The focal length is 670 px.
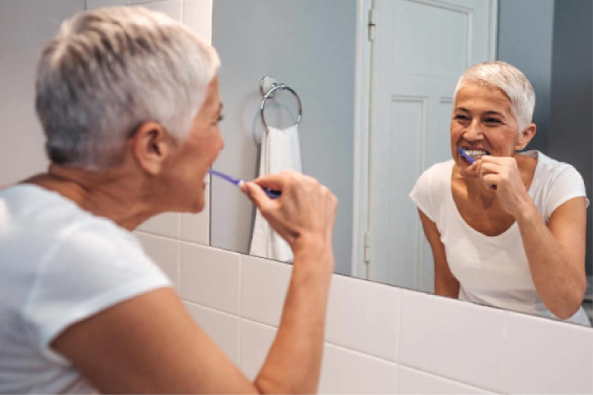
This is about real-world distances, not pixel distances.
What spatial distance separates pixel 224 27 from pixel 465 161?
73 cm

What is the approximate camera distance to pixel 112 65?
30.1 inches

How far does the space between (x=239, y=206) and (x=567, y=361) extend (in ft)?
2.70

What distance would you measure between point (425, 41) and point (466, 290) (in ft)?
1.46

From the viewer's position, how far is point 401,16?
4.03ft

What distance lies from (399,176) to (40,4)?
1306mm

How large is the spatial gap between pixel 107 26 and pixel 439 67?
1.98 ft

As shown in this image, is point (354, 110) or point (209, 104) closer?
point (209, 104)

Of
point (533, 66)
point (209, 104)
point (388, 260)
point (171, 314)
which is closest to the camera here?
point (171, 314)

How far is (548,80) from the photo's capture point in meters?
1.03

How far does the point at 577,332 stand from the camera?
1018 millimetres

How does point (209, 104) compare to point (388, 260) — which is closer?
point (209, 104)

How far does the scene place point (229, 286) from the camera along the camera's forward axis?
157 cm

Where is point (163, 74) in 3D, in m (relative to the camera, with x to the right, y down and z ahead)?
(-0.16, -0.15, 0.78)

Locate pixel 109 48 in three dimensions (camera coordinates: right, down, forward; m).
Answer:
(-0.22, -0.17, 0.77)

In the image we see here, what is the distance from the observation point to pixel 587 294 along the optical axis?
1015 millimetres

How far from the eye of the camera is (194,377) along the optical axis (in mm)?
714

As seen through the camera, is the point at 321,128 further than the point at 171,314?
Yes

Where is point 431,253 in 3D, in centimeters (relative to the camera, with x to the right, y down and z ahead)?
(24, 10, 121)

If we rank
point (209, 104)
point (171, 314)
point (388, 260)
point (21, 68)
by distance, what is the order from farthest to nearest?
point (21, 68) > point (388, 260) > point (209, 104) > point (171, 314)

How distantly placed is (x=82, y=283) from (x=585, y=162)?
2.43 ft

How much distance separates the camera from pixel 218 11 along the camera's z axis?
159cm

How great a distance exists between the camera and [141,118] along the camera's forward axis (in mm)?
787
